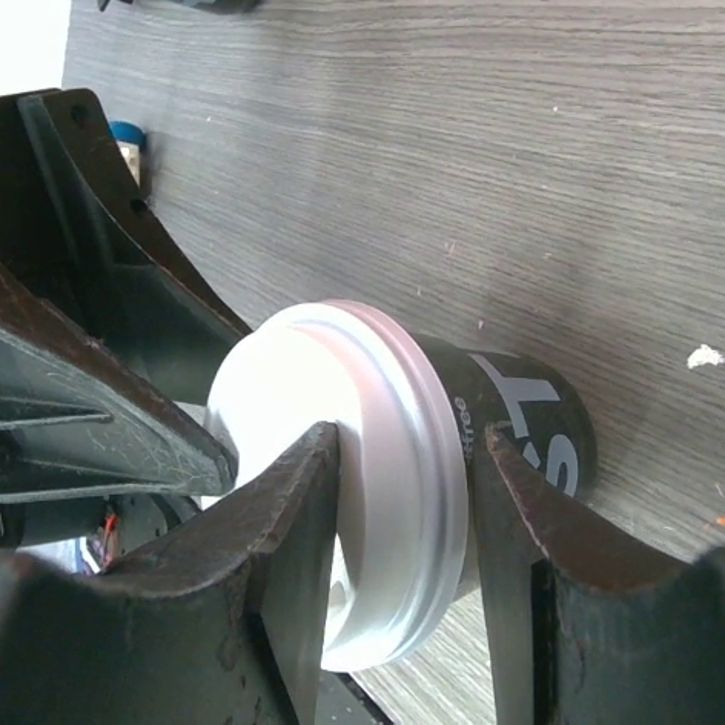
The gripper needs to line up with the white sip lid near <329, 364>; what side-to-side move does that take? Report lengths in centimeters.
left: 1.6
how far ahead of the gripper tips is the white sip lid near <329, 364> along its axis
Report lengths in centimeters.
1.1
